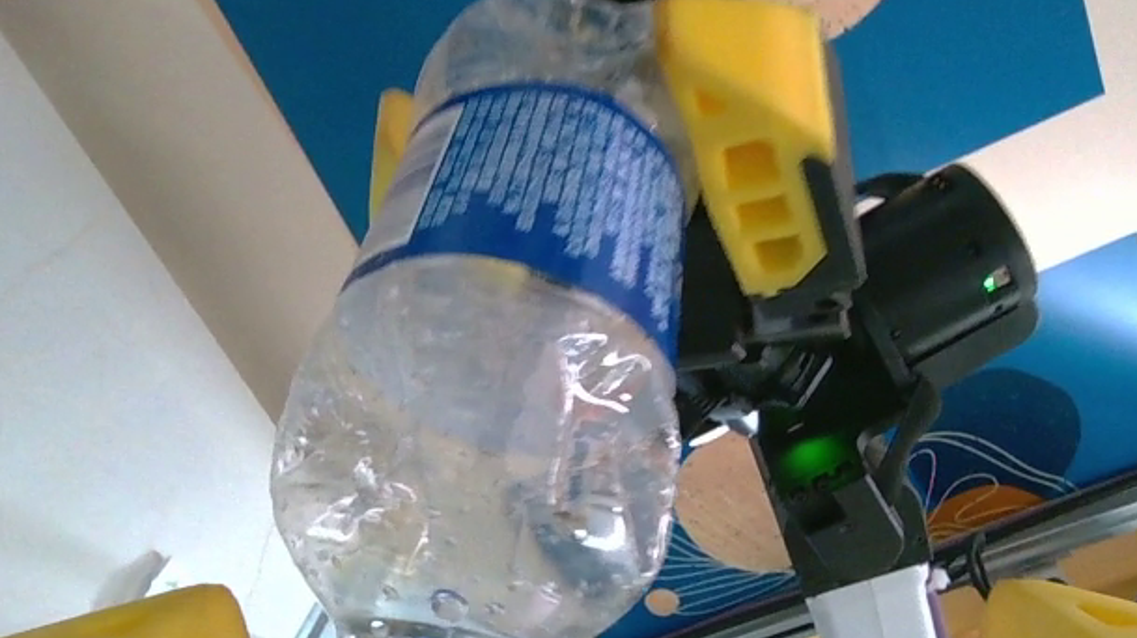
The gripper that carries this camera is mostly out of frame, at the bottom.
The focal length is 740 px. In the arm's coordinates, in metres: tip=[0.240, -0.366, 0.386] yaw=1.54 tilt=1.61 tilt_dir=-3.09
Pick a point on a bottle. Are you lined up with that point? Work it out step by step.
Bottle: at (478, 443)
Spot straight below the gripper: (593, 627)
Offset right in the image ≈ -0.028 m
Offset up in the image ≈ 0.003 m
Image right, in the arm's axes = (cos(yaw), sin(yaw)) = (cos(1.54), sin(1.54)) = (0.031, 1.000)
Image up, in the arm's axes = (-sin(yaw), cos(yaw)) = (-1.000, 0.031)
Move = offset right × image right + offset up × image up = -0.028 × (0.031, 1.000) + 0.003 × (-1.000, 0.031) = (-0.004, -0.028) m
New position = tip + move = (0.240, -0.366) + (-0.004, -0.028) = (0.236, -0.394) m
Length of the move = √((-0.004)² + (-0.028)²) = 0.028 m
Lined up (within 0.02 m)? 0.028 ≥ 0.02, so no
